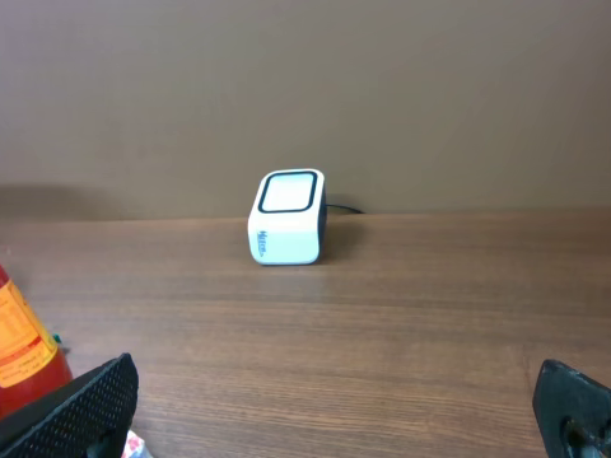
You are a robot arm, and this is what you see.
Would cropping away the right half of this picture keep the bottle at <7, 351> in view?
yes
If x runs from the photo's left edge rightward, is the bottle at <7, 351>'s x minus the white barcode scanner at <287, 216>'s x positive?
no
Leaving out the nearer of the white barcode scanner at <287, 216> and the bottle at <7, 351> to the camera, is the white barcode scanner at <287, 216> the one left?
yes
